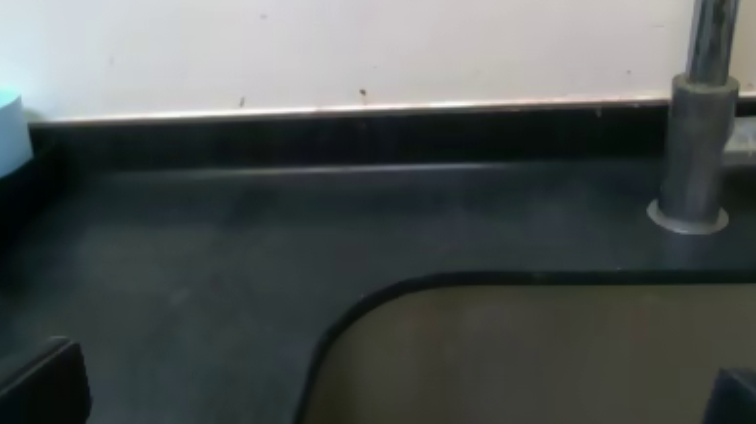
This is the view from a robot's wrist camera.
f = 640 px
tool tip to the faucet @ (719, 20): 32.7 centimetres
